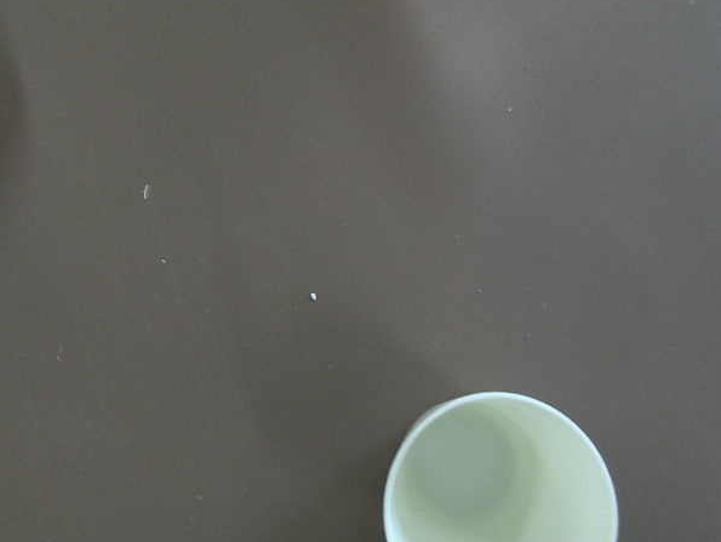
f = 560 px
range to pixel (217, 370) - 28 cm.
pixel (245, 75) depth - 30 cm.
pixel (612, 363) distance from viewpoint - 27 cm.
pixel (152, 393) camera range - 28 cm.
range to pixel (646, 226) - 28 cm.
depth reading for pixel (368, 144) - 29 cm.
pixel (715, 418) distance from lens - 27 cm.
